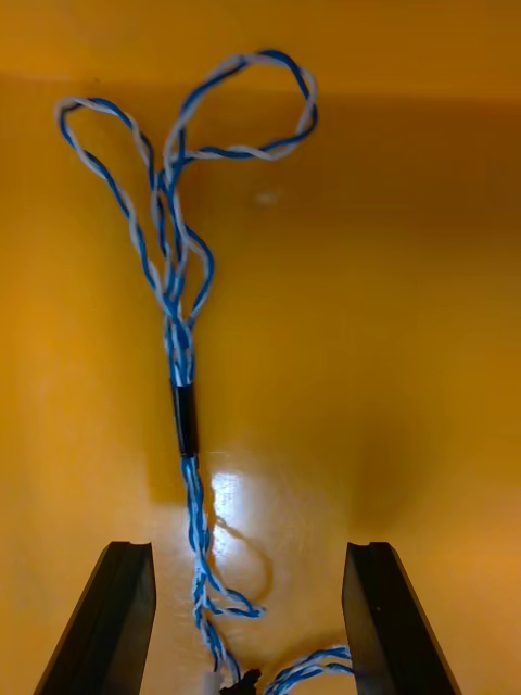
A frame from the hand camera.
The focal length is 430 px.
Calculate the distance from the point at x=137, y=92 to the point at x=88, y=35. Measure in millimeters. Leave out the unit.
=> 14
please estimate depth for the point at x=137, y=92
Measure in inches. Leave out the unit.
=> 3.5
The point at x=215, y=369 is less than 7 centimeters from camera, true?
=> no
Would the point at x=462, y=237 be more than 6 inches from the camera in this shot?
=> no
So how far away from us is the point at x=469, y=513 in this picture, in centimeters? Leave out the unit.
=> 10.9
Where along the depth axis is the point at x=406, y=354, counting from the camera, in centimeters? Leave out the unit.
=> 9.9
